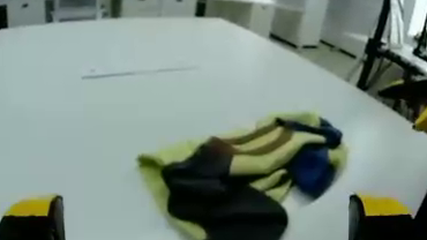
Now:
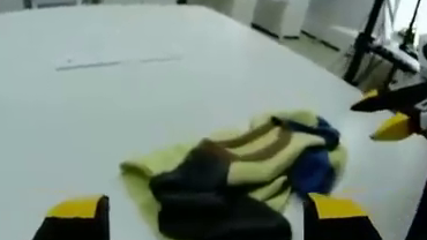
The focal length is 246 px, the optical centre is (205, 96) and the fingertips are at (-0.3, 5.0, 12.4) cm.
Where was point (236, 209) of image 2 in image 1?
[238, 196]
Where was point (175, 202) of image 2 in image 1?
[184, 189]
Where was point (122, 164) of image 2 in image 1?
[139, 157]
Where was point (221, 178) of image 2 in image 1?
[224, 169]
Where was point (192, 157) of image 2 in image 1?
[200, 151]
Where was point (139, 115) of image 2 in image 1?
[155, 117]
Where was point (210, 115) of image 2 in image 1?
[222, 117]
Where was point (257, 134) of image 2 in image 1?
[262, 133]
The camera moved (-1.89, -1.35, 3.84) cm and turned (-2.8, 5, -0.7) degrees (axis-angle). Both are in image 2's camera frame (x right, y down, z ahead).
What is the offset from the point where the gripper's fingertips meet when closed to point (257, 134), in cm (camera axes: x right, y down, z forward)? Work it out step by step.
In image 1: (262, 133)
Lens distortion: small
Corrected for the turn = (262, 133) rotated by (2.8, -5, 0.7) degrees = (239, 121)
Parallax in x = 239 - 257 = -18 px
Pixels from centre = 239 - 205 = 34 px
Depth = (focal length * move right - pixels from centre * move ahead) / parallax = (246 * (-1.89) - 34 * 3.84) / (-18) = (-464.94 - 130.56) / (-18) = -595.5 / (-18) = 33.1 cm
Right of the camera: about 7.3 cm
Down from the camera: about 5.2 cm
Offset = (right, down, depth) - fingertips = (7.3, 5.2, 33.1) - (-0.3, 5.0, 12.4) = (7.6, 0.2, 20.7) cm
Between the fingers? no
